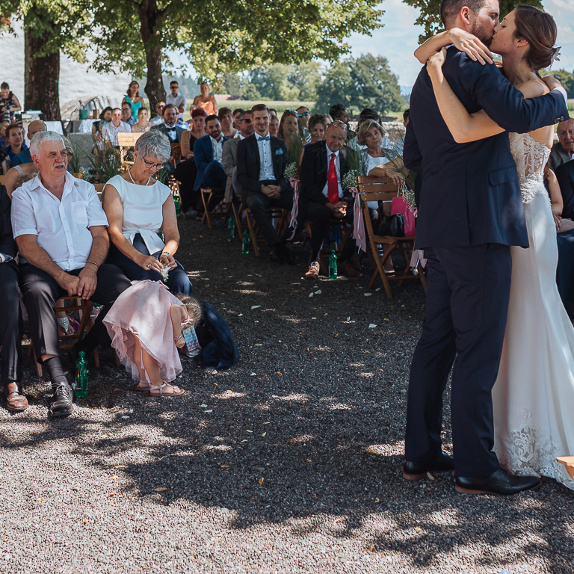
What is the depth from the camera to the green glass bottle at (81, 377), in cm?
539.8
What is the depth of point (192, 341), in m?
5.95
